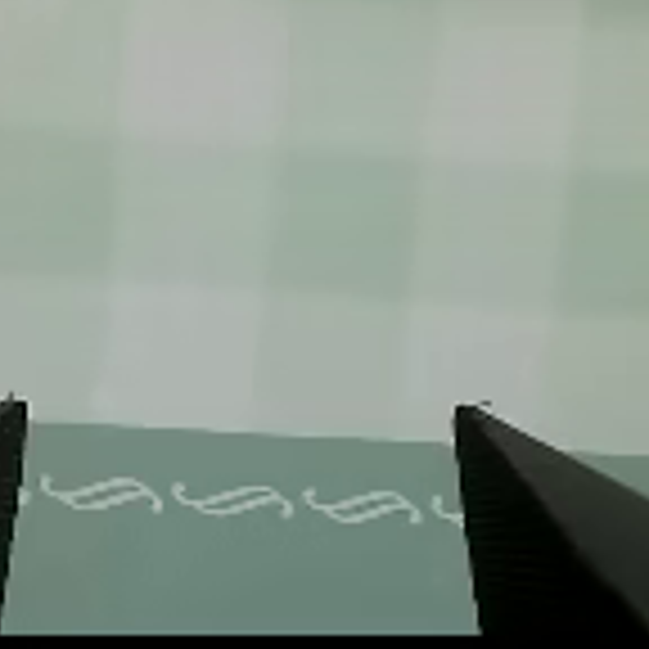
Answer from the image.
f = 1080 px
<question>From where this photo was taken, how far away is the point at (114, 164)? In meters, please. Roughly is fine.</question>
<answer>Close to 0.28 m.</answer>
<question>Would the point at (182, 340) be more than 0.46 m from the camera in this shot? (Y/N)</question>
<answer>N</answer>
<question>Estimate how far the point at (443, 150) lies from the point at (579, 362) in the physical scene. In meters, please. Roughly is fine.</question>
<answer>Close to 0.07 m.</answer>
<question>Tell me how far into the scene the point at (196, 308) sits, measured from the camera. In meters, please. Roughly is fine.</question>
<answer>The depth is 0.29 m.</answer>
